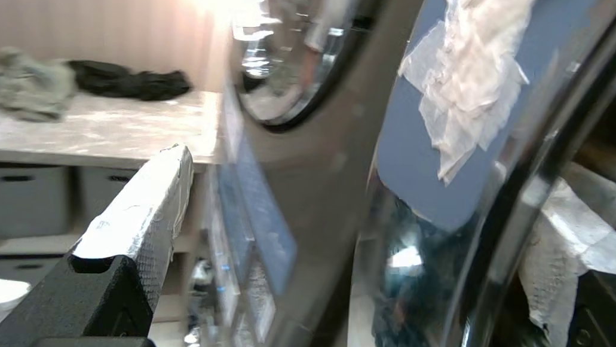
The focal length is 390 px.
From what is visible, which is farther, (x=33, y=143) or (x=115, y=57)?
(x=115, y=57)

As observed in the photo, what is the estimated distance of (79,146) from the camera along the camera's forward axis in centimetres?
100.6

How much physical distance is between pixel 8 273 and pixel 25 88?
0.534 m

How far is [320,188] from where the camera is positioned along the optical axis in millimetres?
387

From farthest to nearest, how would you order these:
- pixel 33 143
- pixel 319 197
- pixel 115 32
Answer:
1. pixel 115 32
2. pixel 33 143
3. pixel 319 197

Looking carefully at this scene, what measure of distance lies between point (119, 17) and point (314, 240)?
3.812ft

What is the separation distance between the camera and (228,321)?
700 millimetres

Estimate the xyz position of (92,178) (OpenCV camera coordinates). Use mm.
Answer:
(-622, 15, 1125)

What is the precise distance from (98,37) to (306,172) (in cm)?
115.7

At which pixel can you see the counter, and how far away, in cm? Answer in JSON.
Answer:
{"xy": [101, 130], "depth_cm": 108.1}

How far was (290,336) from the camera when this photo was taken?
49.0 centimetres

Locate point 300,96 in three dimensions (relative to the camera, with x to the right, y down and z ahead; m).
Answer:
(-0.008, -0.081, 0.411)

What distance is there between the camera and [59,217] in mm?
1137

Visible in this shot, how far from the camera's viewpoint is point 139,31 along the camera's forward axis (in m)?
1.261

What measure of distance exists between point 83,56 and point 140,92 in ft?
0.724

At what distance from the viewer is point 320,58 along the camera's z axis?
376 millimetres

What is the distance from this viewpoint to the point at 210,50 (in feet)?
4.441

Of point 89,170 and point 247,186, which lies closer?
point 247,186
